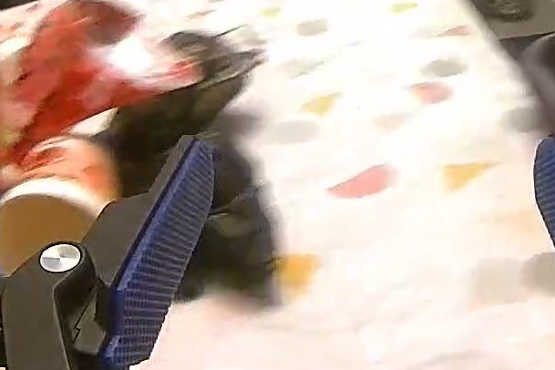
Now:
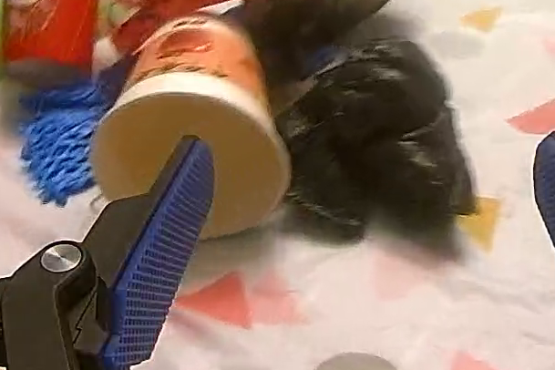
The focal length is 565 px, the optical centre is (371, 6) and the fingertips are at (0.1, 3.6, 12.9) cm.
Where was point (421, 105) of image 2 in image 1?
[228, 187]
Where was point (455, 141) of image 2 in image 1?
[261, 213]
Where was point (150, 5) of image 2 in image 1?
[27, 132]
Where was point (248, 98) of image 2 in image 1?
[90, 193]
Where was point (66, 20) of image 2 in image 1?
out of view
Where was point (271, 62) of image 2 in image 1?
[128, 163]
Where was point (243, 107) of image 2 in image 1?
[84, 201]
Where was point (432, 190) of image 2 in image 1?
[234, 253]
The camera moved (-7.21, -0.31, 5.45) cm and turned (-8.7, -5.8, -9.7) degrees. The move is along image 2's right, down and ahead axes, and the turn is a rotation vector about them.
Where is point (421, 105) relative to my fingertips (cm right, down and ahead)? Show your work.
Match in image 1: (228, 187)
Lens distortion: too large to triangulate
Depth by eye ≈ 21.5 cm
Right of the camera = (x − centre x) × depth ÷ focal length = (421 − 371) × 21.5 ÷ 565 = 1.9 cm
Down from the camera = (y − centre y) × depth ÷ focal length = (105 − 6) × 21.5 ÷ 565 = 3.8 cm
From the fingertips = (right, down, depth) − fingertips = (1.9, 3.8, 21.5) − (0.1, 3.6, 12.9) = (1.8, 0.2, 8.6) cm
Between the fingers? no
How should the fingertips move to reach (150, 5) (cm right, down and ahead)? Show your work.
Match in image 1: (27, 132)
Lens distortion: too large to triangulate
Depth by eye ≈ 24.8 cm
Right of the camera ≈ -10.2 cm
Down from the camera ≈ 0.0 cm
From the fingertips = (right, down, depth) − fingertips = (-10.2, 0.0, 24.8) − (0.1, 3.6, 12.9) = (-10.3, -3.6, 11.9) cm
Between the fingers? no
